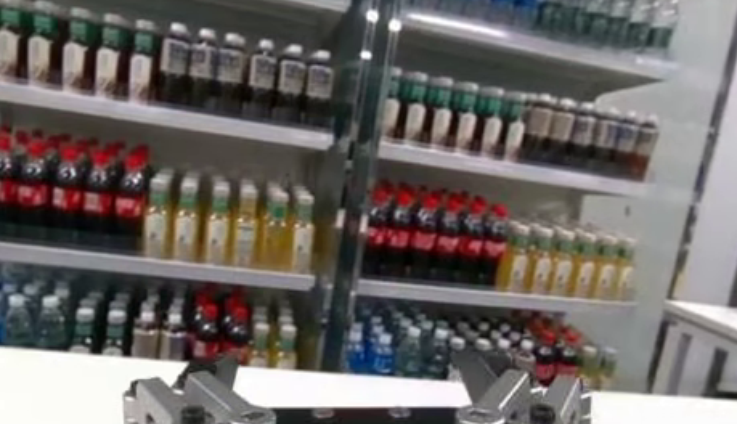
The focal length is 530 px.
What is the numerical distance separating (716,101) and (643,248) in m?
0.439

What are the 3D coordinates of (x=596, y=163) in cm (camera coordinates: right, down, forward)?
(65.8, -14.0, 161.3)

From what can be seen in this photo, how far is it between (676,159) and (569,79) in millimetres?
426

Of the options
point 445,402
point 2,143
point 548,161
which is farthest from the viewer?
point 548,161

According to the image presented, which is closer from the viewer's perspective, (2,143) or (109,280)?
(2,143)

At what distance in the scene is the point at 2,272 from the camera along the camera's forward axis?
1.345 m

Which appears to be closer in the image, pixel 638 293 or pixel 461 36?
pixel 461 36

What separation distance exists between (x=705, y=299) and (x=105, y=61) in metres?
2.703

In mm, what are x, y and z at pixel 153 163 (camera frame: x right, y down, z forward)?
(-626, -142, 1491)

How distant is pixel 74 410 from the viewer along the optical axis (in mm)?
453

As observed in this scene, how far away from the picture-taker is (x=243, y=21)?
1518mm

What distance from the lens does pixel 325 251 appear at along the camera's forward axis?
1.310m

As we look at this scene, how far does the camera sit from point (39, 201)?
45.37 inches

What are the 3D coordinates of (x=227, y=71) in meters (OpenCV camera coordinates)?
(-0.346, -0.341, 1.274)

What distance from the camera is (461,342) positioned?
1488mm

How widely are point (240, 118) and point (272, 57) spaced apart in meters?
0.170

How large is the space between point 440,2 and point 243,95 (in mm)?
589

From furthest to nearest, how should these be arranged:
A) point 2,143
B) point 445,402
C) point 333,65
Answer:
point 333,65 → point 2,143 → point 445,402

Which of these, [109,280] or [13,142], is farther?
[109,280]

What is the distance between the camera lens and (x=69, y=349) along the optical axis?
1.219 metres

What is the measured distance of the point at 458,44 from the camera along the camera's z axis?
1575 millimetres

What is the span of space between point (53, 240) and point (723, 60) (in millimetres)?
1782

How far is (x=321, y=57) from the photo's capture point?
4.404 feet
